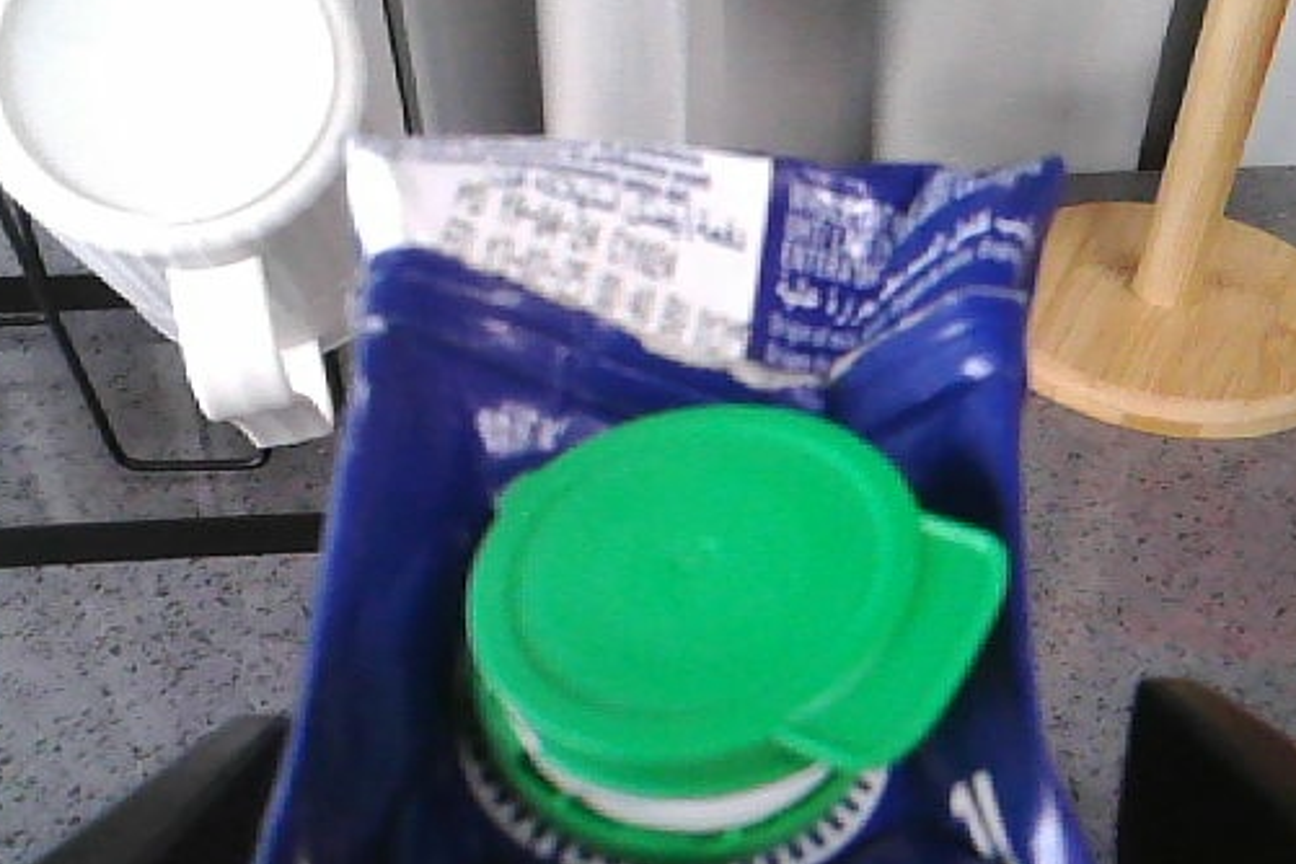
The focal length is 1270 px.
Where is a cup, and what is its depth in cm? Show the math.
Pixel: (164, 53)
Opposite edges: (85, 263), (353, 23)
Size in pixels = √((353 − 85)² + (263 − 23)²) = 360 px
Real size ≈ 7.0 cm
Distance from the camera = focal length × real size ÷ size in pixels = 1270 × 7.0 ÷ 360 = 24.7 cm
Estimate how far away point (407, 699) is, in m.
0.081
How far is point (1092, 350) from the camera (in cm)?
40.9
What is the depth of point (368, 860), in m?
0.077
